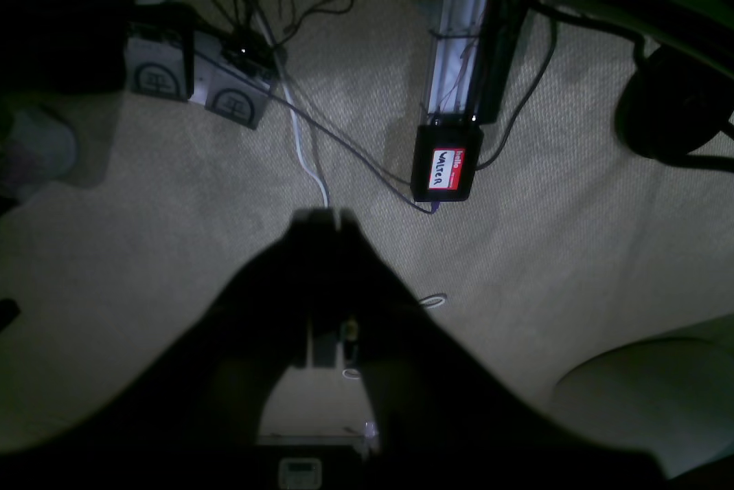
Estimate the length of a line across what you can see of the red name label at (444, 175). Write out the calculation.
True span ≈ 6.8 cm
Edge pixels: (442, 190), (449, 149)
Span in pixels = √((449 − 442)² + (190 − 149)²) = 42 px
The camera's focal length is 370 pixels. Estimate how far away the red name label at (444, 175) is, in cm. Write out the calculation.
Distance = focal length × true span / span in pixels = 370 × 6.8 / 42 = 59.9 cm
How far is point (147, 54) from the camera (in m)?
0.579
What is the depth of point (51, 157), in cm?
68.4
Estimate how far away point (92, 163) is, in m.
0.714
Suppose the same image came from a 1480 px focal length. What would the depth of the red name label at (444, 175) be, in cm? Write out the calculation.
Distance = focal length × true span / span in pixels = 1480 × 6.8 / 42 = 239.6 cm
